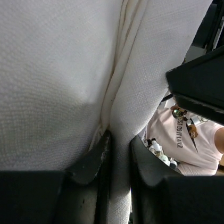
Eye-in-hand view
In the photo, the cloth at (28, 58) is found to the left of the gripper.
The cloth at (28, 58) sits 7 cm from the camera.
